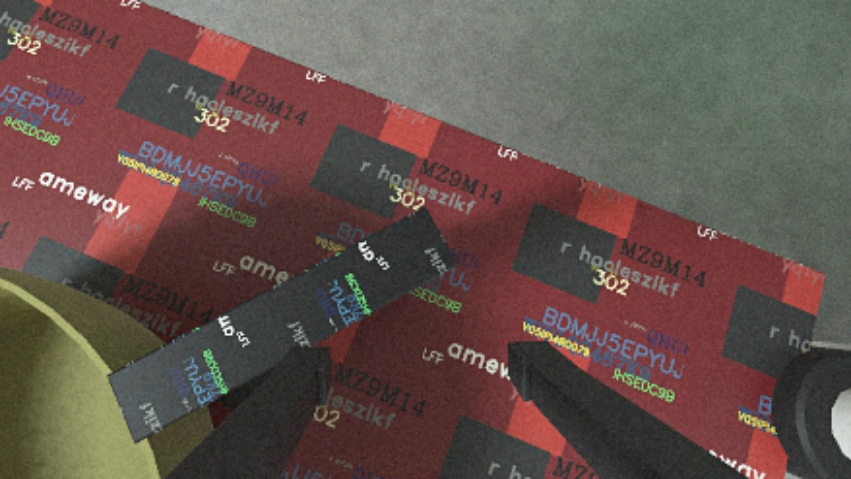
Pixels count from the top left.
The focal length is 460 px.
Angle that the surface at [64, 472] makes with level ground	0 deg
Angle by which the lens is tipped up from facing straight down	10 deg
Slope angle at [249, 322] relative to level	0 deg
